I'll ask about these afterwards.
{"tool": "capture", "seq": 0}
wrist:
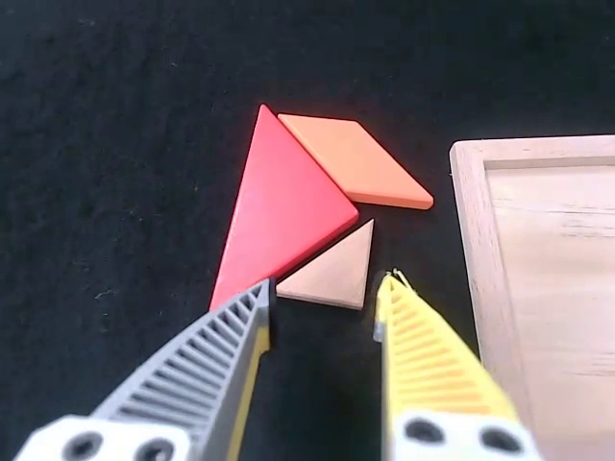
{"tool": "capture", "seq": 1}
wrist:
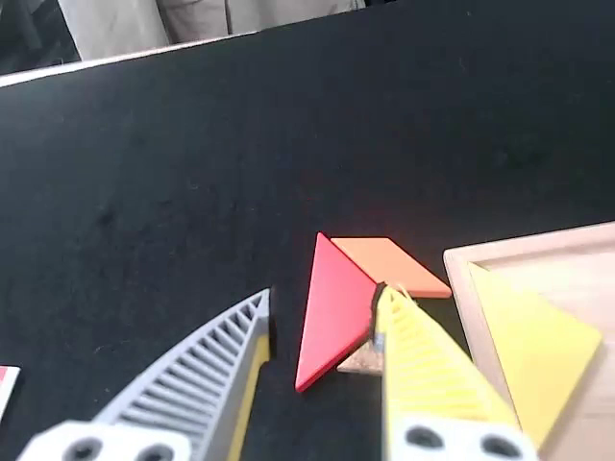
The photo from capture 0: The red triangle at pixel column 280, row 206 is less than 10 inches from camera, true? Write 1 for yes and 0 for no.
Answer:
1
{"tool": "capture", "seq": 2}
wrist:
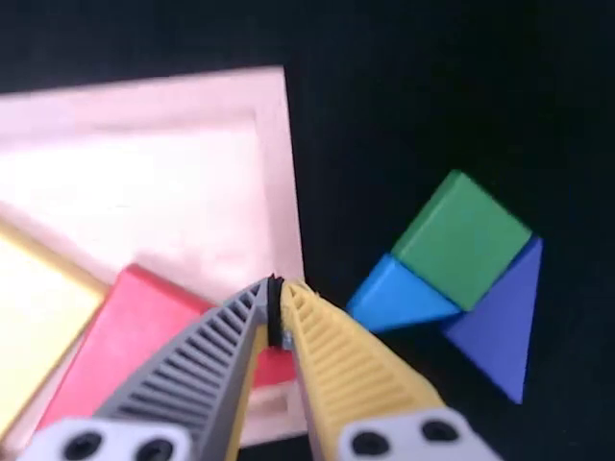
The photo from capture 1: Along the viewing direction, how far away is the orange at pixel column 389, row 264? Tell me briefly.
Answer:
The camera is 9.6 inches from the orange at pixel column 389, row 264.
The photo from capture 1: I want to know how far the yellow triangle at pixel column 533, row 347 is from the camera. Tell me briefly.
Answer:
8.2 inches or so.
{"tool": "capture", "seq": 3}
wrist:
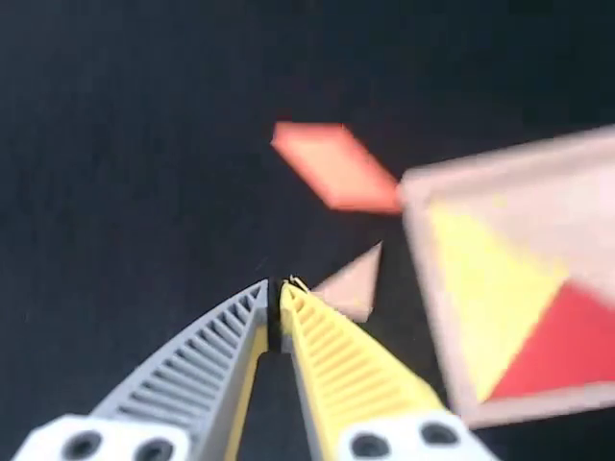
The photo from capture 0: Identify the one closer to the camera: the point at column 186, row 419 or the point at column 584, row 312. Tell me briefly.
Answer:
I'd say the point at column 186, row 419.
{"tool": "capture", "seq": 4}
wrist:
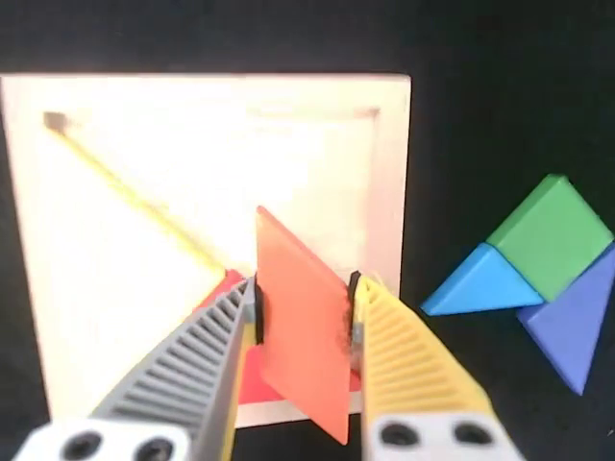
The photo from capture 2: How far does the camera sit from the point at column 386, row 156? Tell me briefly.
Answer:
Its depth is about 5.7 inches.
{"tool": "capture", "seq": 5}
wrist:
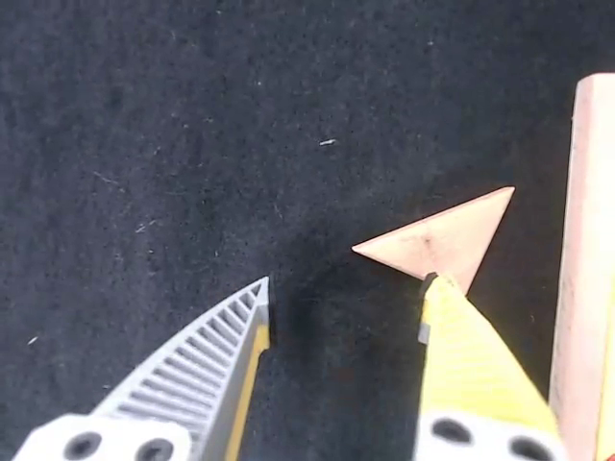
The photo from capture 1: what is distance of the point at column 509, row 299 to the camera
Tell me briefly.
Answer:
It's roughly 8.8 inches from the lens.
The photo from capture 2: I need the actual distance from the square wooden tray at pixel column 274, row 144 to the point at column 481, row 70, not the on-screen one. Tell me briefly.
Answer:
It's about 2.9 inches.
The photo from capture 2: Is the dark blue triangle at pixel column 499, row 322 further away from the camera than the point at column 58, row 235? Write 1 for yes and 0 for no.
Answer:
1
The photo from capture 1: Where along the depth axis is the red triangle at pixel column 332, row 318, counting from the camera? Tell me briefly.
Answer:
9.0 inches, roughly.
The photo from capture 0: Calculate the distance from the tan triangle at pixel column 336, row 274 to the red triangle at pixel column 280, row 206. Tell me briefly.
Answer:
About 1.3 inches apart.
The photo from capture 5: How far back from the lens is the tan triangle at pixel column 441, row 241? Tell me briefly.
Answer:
It's about 4.9 inches away.
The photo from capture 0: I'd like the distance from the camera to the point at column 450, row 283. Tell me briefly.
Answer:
6.4 inches from the camera.
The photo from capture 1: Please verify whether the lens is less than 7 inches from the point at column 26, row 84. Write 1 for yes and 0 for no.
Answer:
0
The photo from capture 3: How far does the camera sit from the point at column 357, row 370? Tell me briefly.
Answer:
About 3.7 inches from the camera.
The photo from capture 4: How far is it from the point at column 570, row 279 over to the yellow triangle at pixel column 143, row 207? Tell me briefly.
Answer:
Just about 6.2 inches.
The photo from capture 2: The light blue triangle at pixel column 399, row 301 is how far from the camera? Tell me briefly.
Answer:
5.8 inches.
